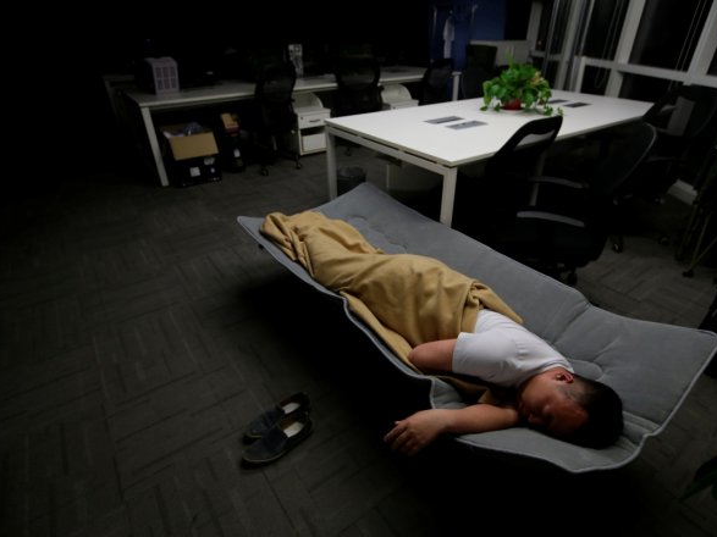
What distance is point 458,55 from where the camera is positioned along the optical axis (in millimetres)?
5340

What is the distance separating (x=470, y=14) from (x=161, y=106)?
13.1ft

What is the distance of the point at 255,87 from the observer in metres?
3.84

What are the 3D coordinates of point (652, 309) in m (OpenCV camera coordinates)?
(1.62, 0.22, 2.12)

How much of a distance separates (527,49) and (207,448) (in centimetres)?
592

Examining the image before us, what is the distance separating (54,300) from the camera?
2.28 metres

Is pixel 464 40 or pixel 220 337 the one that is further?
pixel 464 40

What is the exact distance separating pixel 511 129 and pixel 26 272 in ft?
10.3

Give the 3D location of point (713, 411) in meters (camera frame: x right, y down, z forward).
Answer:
(1.44, 0.58, 1.56)

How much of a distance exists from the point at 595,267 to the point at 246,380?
2.22 meters

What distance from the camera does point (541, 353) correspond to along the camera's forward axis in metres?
1.17

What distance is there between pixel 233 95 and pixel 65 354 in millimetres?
2833

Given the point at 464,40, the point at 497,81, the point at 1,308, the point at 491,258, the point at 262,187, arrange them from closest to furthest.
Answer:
the point at 491,258 → the point at 1,308 → the point at 497,81 → the point at 262,187 → the point at 464,40

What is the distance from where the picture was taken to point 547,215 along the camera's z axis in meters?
1.71

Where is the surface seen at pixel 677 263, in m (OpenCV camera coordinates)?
(2.09, -0.04, 2.53)

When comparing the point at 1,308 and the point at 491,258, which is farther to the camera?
the point at 1,308

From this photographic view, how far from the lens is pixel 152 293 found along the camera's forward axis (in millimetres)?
2326

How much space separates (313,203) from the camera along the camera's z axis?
3.39 metres

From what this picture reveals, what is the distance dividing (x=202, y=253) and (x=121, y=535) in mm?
1763

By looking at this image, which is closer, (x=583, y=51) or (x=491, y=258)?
(x=491, y=258)

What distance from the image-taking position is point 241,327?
2.04 m

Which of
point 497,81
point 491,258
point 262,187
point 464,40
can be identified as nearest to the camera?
point 491,258

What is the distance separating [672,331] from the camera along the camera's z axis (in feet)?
4.20
